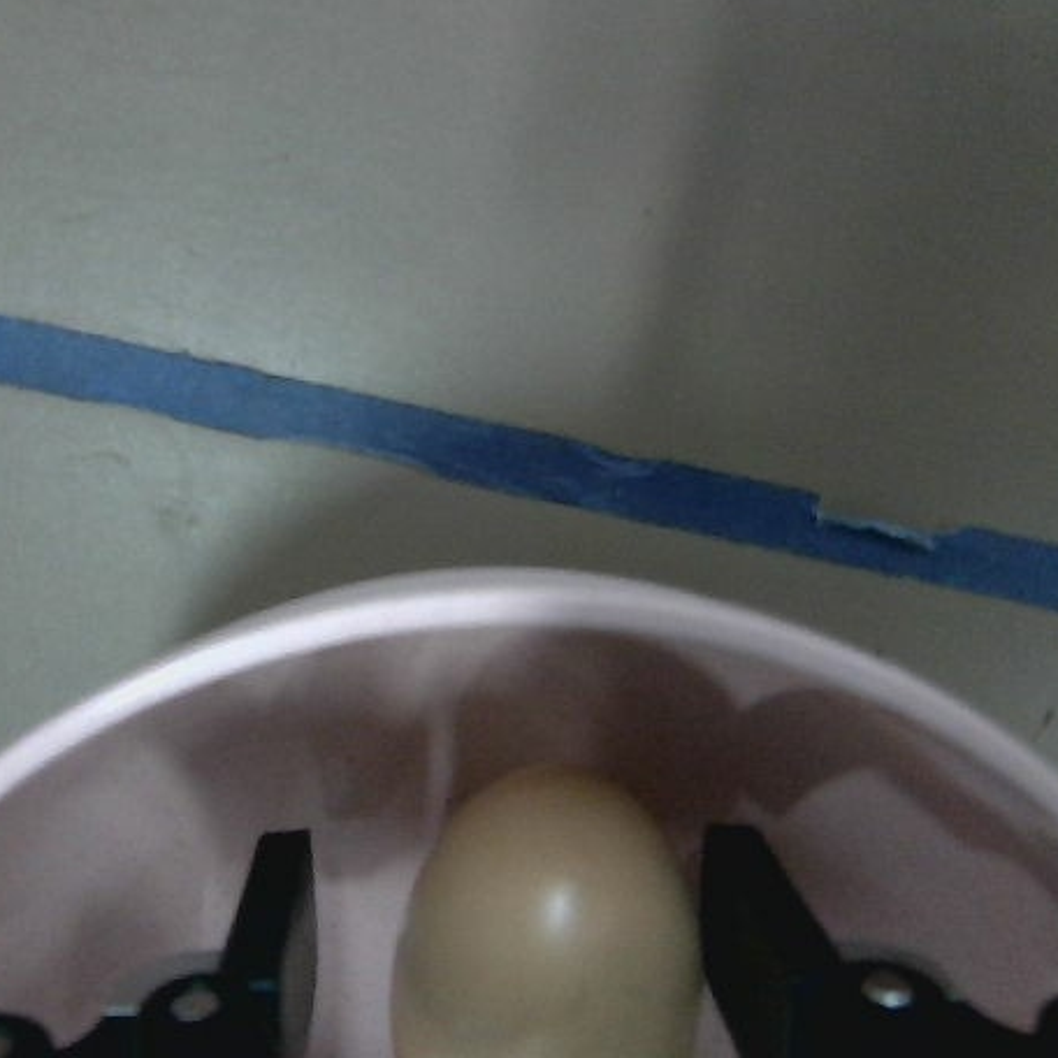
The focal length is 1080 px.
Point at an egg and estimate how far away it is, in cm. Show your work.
Pixel: (551, 929)
Opposite edges: (407, 911), (694, 911)
Size in the image = 694 - 407 = 287 px
Actual size ~ 3.7 cm
Distance = focal length * actual size / size in the image = 1080 * 3.7 / 287 = 13.9 cm
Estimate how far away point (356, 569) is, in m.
0.16
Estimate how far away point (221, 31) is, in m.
0.15
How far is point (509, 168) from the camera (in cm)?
15.2
